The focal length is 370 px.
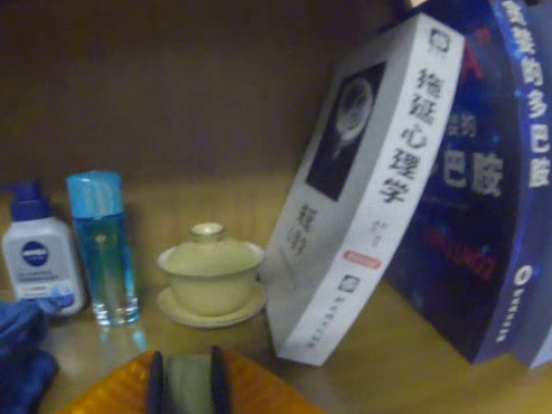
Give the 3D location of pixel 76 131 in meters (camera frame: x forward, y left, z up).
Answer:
(0.297, 0.181, 0.083)

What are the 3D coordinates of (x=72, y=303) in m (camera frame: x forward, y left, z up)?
(0.262, 0.167, -0.095)

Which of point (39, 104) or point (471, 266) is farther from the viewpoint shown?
point (39, 104)

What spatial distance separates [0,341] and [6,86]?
284 millimetres

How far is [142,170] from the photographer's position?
32.0 cm

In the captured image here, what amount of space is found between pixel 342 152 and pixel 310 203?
0.052m

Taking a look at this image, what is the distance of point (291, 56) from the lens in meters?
0.332

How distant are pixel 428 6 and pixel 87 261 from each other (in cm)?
32.8

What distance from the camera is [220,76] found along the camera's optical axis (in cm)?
32.0

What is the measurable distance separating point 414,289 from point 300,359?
13.2cm

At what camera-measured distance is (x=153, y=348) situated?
23.2 centimetres

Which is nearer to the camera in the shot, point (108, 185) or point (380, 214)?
point (380, 214)

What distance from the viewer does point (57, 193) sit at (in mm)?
302

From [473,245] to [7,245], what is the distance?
34.1 cm

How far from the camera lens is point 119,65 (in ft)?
0.969

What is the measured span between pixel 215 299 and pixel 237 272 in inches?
1.11

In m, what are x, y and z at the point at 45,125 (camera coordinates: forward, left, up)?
(0.288, 0.212, 0.091)

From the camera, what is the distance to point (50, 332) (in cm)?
23.6

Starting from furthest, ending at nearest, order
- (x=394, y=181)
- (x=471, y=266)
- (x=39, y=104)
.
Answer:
(x=39, y=104), (x=471, y=266), (x=394, y=181)

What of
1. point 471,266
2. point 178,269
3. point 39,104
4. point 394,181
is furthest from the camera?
point 39,104

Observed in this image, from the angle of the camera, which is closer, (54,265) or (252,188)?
(54,265)

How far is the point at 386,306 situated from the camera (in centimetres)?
29.6

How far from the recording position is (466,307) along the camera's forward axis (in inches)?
8.55
